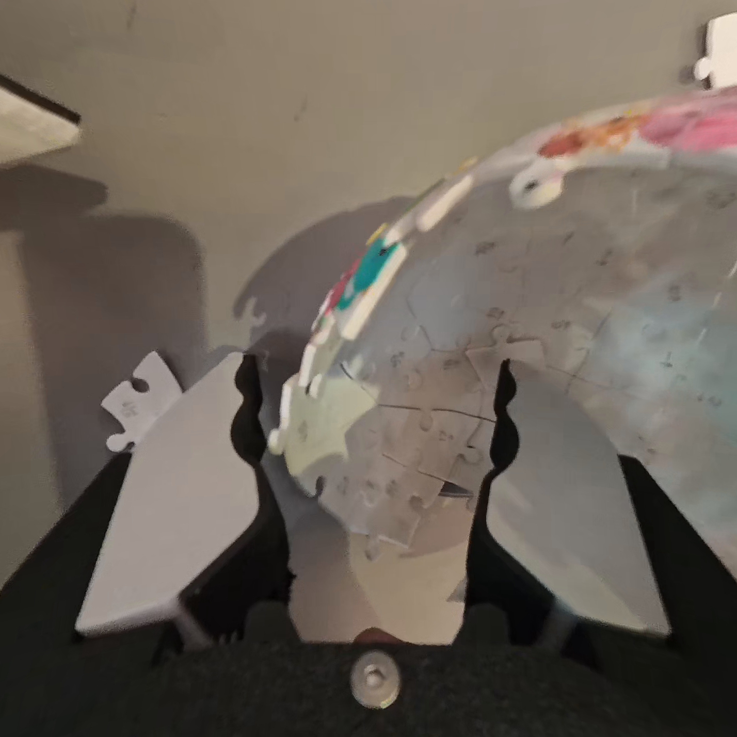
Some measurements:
The depth at the spot at pixel (702, 1) is 13.3 centimetres.
Between the spot at pixel (625, 285) and the spot at pixel (230, 460), the nearer to the camera turns out to be the spot at pixel (230, 460).
The straight-line distance between the spot at pixel (230, 460) and the spot at pixel (496, 143) is 12.6 centimetres.
By my estimate, the spot at pixel (189, 154) is 12.9 centimetres from the camera.
The depth at the spot at pixel (94, 53) is 12.2 centimetres.
